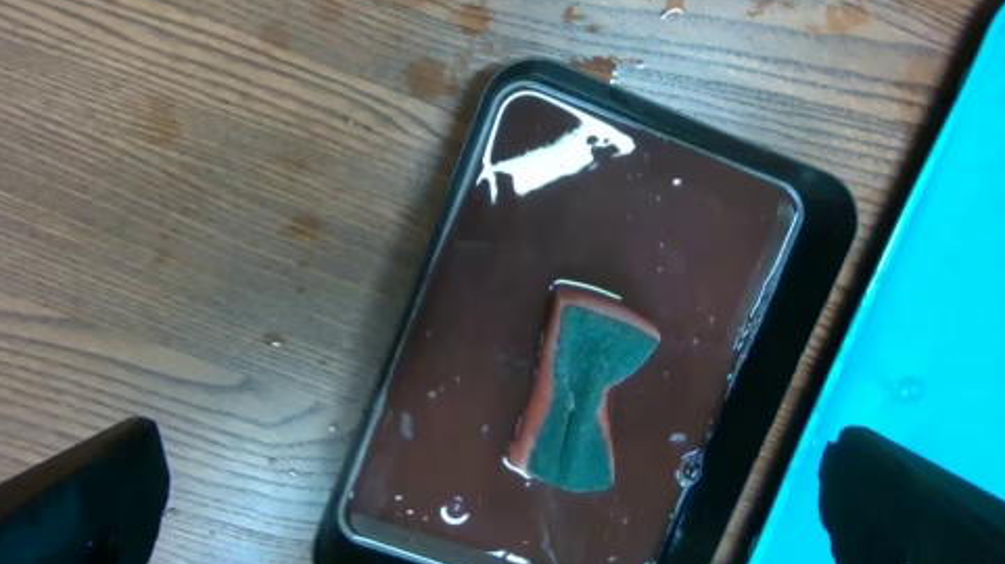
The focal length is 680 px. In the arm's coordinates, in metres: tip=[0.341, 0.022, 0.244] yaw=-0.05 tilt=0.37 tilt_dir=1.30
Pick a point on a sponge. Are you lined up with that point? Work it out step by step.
Sponge: at (602, 339)
Where the gripper would land: (450, 236)
Gap right in the picture ≈ 0.072 m
Gap up in the picture ≈ -0.047 m
Picture right, in the arm's axes = (cos(yaw), sin(yaw)) = (cos(-0.05), sin(-0.05)) = (0.999, -0.050)
Picture up, in the arm's axes = (-sin(yaw), cos(yaw)) = (0.050, 0.999)
Move = gap right · picture right + gap up · picture up = 0.072 · (0.999, -0.050) + (-0.047) · (0.050, 0.999) = (0.070, -0.051) m
New position = tip + move = (0.341, 0.022) + (0.070, -0.051) = (0.411, -0.029) m
Distance to move = √(0.070² + (-0.051)²) = 0.087 m
Lined up (within 0.02 m)? 0.087 ≥ 0.02, so no
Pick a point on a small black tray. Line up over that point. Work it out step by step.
Small black tray: at (755, 389)
Where the gripper would land: (450, 236)
Gap right in the picture ≈ 0.157 m
Gap up in the picture ≈ -0.079 m
Picture right, in the arm's axes = (cos(yaw), sin(yaw)) = (cos(-0.05), sin(-0.05)) = (0.999, -0.050)
Picture up, in the arm's axes = (-sin(yaw), cos(yaw)) = (0.050, 0.999)
Move = gap right · picture right + gap up · picture up = 0.157 · (0.999, -0.050) + (-0.079) · (0.050, 0.999) = (0.153, -0.087) m
New position = tip + move = (0.341, 0.022) + (0.153, -0.087) = (0.494, -0.065) m
Distance to move = √(0.153² + (-0.087)²) = 0.176 m
Already lined up (within 0.02 m)? 0.176 ≥ 0.02, so no
